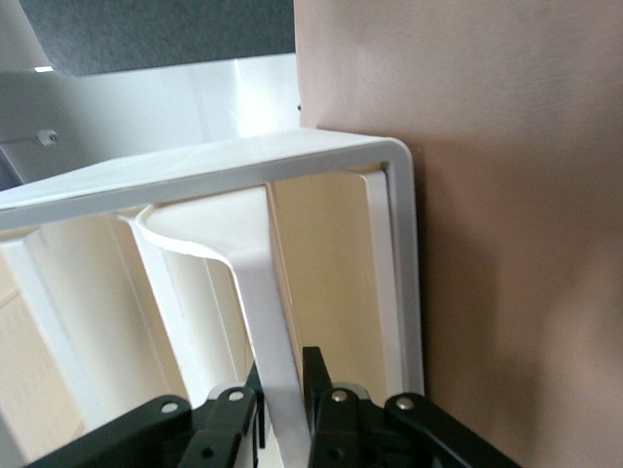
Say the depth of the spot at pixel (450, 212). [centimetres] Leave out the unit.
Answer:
19.6
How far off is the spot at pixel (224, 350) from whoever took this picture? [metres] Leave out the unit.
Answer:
0.249
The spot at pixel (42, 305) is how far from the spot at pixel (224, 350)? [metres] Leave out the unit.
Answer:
0.107
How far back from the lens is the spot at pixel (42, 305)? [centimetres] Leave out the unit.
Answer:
20.9
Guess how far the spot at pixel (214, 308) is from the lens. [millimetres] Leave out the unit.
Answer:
242
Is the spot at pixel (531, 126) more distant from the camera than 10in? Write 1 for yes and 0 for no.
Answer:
0
